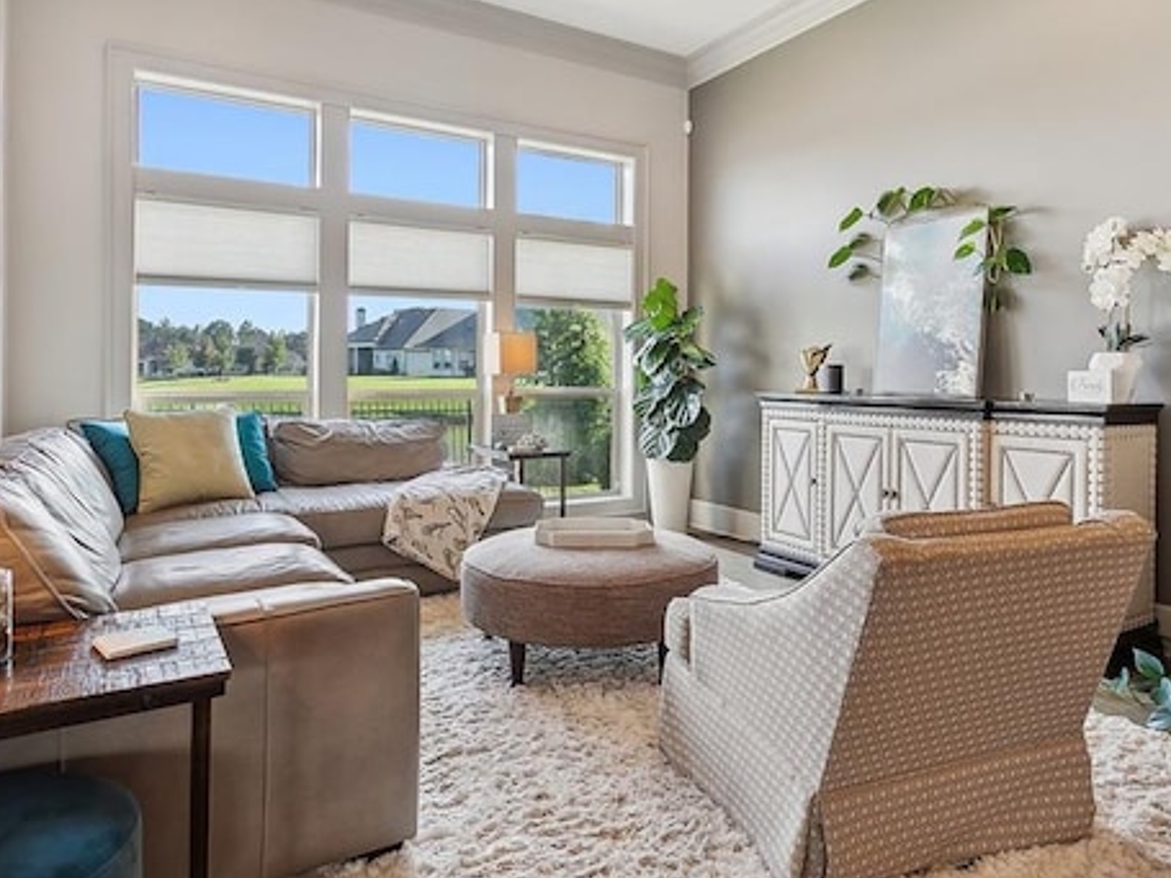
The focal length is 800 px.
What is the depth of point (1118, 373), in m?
3.270
